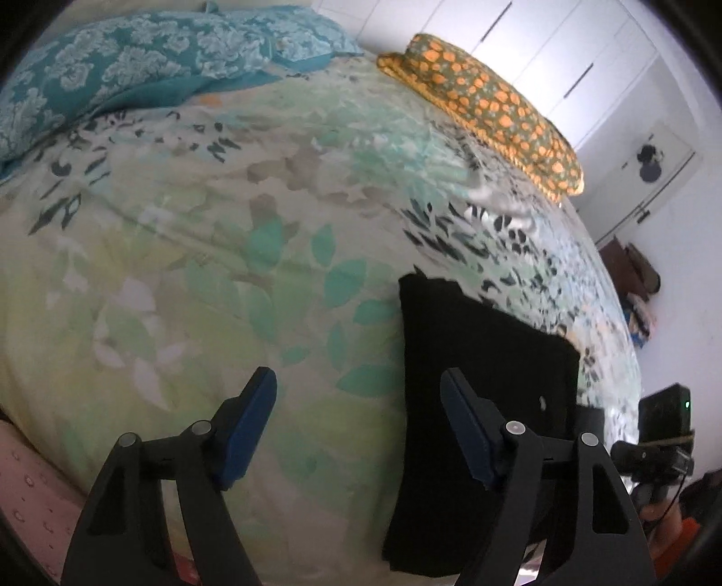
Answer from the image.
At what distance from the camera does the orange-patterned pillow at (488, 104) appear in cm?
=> about 76.0 cm
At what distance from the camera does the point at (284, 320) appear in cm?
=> about 20.3 cm
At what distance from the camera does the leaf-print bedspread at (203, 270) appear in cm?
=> about 19.4 cm
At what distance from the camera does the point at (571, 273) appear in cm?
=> about 57.5 cm
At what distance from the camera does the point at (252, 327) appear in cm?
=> about 18.9 cm
